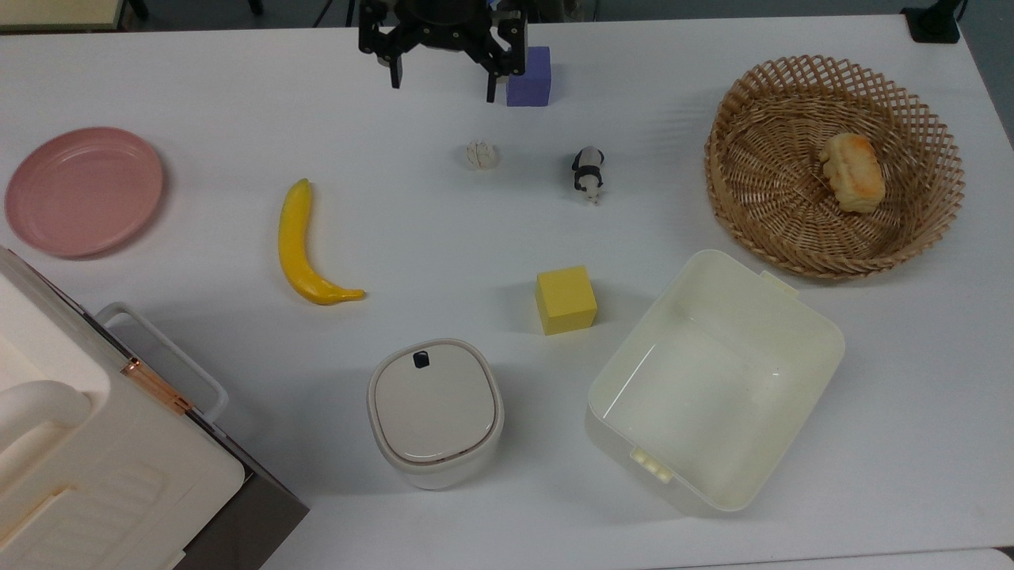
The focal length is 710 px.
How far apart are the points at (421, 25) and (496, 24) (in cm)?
6.4
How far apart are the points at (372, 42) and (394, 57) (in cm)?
2.4
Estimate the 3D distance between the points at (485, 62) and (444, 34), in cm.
4.5
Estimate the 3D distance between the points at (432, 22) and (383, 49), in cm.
9.2
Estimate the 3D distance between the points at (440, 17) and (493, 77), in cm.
10.2
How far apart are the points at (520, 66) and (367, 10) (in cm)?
14.0
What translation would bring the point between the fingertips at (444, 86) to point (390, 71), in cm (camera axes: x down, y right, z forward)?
-0.7, -4.8, -2.6
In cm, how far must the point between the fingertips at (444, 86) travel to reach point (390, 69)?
5.5
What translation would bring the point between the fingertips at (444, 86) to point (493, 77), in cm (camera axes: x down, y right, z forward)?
0.1, 4.9, -3.6
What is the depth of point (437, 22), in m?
0.569
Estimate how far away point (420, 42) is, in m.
0.618
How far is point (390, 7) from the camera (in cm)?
60.3
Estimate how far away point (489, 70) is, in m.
0.645
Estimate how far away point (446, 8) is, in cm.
55.6
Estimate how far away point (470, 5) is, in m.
0.562
